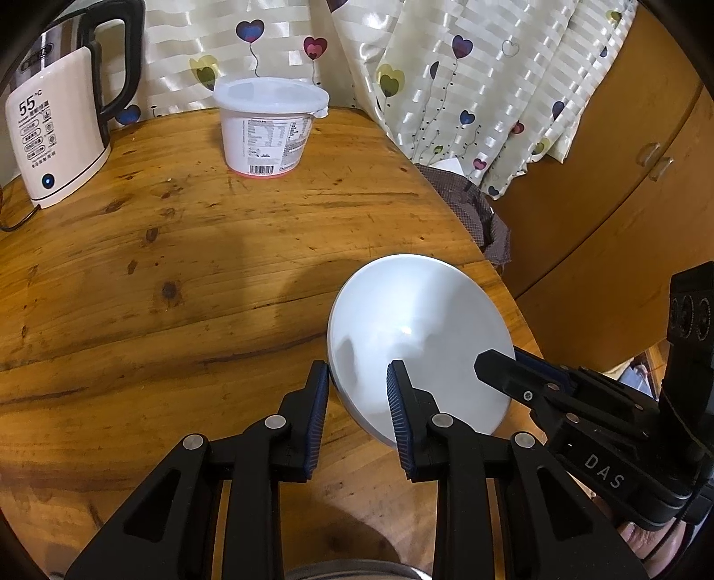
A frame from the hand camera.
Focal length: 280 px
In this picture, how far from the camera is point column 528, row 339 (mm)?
255 millimetres
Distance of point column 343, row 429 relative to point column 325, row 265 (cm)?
13 centimetres
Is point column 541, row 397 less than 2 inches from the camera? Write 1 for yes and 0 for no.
0
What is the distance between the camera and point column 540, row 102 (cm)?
46 centimetres
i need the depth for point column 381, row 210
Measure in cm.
28 centimetres
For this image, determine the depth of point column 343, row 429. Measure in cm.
16 centimetres
